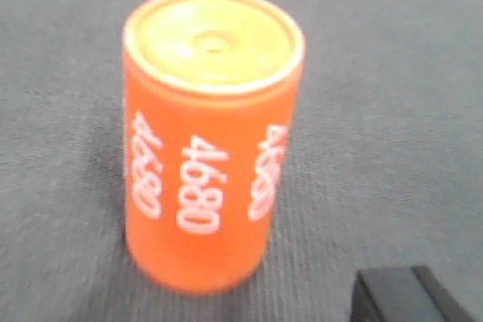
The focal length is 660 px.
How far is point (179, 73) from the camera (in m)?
0.143
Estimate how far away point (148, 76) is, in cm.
14.3
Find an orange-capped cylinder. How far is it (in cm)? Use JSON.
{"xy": [213, 57], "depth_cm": 14.7}
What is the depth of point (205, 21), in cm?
15.7
